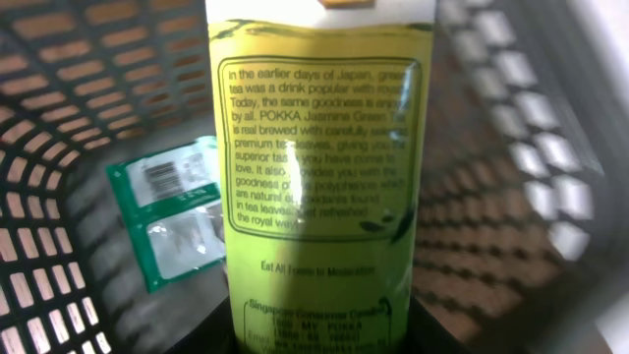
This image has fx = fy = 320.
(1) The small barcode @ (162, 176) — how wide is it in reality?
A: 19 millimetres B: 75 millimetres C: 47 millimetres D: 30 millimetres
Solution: D: 30 millimetres
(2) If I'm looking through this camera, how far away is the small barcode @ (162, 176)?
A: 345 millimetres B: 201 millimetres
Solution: A: 345 millimetres
